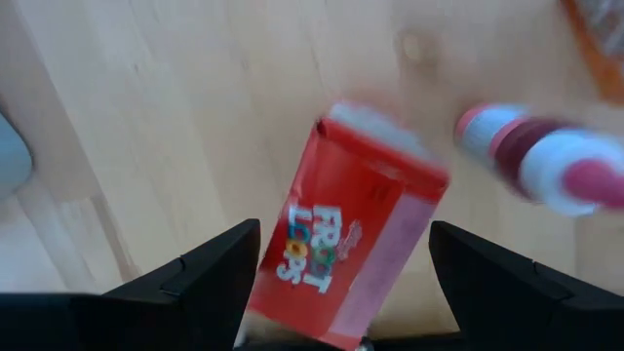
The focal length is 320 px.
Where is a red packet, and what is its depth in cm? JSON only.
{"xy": [371, 181], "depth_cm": 8.8}
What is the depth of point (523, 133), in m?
0.127
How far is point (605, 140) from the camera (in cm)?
10.7
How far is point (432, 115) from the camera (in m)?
0.197
